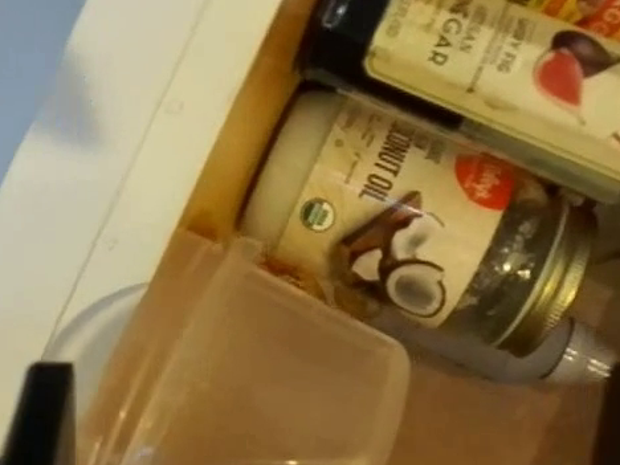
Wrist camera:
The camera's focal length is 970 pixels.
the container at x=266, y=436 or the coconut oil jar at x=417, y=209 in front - the container
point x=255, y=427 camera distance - 26.0 cm
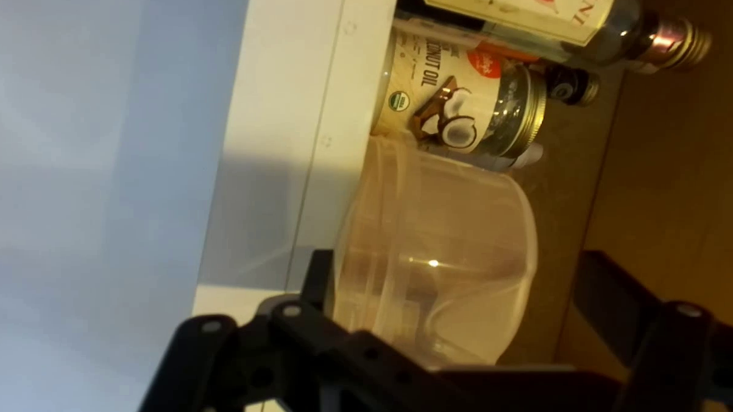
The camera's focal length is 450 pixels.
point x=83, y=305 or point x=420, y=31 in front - point x=420, y=31
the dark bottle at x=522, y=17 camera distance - 25.6 cm
